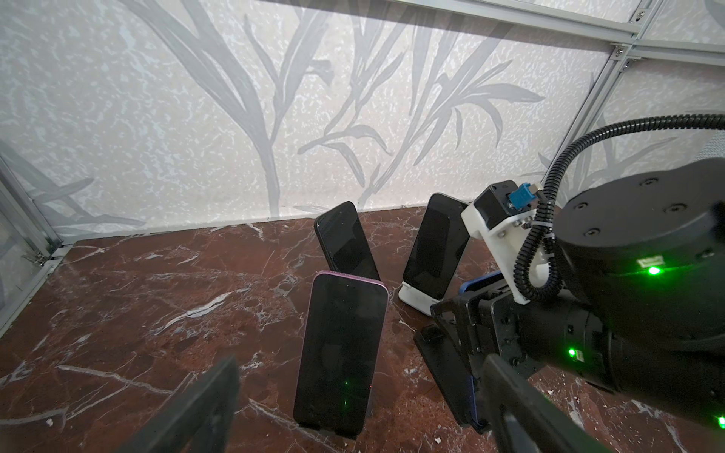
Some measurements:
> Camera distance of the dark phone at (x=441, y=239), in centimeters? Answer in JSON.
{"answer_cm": 37.5}
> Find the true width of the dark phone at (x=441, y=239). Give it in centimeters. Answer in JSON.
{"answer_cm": 6.9}
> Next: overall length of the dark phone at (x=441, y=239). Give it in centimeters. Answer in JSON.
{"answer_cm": 14.4}
